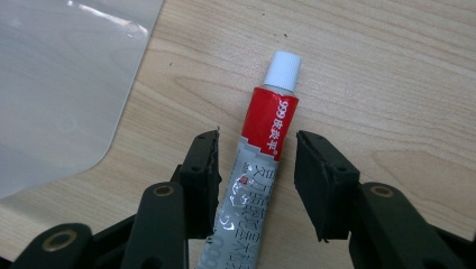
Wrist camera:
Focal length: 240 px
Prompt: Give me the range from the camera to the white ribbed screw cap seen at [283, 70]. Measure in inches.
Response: 4 in

